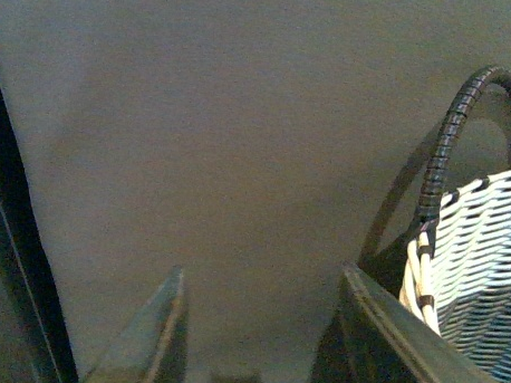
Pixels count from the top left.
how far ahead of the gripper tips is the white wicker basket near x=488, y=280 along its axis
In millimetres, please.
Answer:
203
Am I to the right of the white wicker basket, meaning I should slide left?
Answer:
no
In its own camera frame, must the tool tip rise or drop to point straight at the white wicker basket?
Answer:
down
